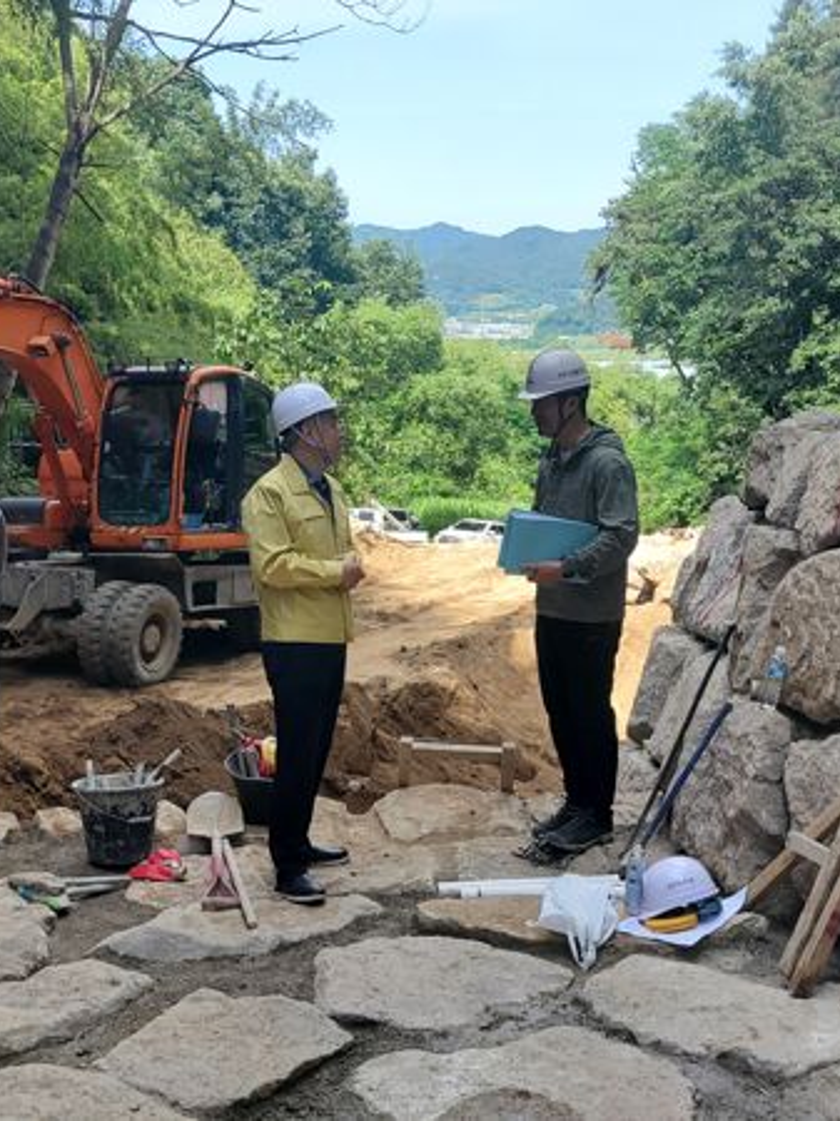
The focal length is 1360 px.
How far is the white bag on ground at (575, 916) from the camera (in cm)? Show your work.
Edge pixels: (582, 874), (582, 970)
Real size ≈ 28.7 cm
Apparent size = 970 - 874 = 96 px
Depth = focal length * real size / apparent size = 1360 * 28.7 / 96 = 406.6 cm
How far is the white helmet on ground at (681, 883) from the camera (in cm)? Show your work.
Edge pixels: (631, 911), (720, 891)
Real size ≈ 27.9 cm
Apparent size = sqrt((720 - 631)^2 + (911 - 891)^2) = 91 px
Depth = focal length * real size / apparent size = 1360 * 27.9 / 91 = 417.0 cm
